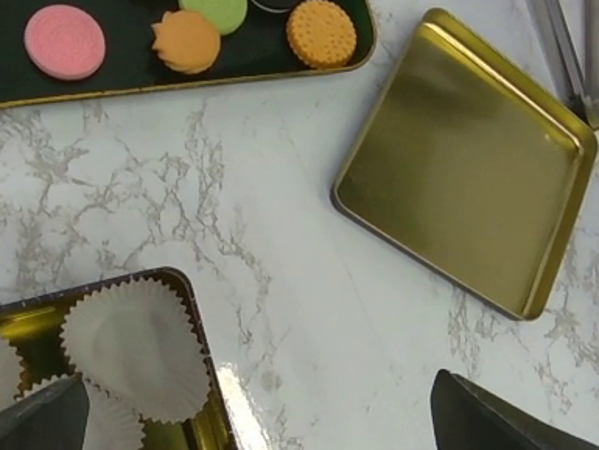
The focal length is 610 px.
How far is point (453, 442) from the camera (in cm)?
13.3
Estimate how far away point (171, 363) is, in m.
0.33
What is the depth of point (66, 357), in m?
0.31
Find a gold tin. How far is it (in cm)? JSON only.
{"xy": [465, 172], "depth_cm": 43.9}
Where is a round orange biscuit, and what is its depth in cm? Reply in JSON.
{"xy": [321, 31], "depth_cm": 40.0}
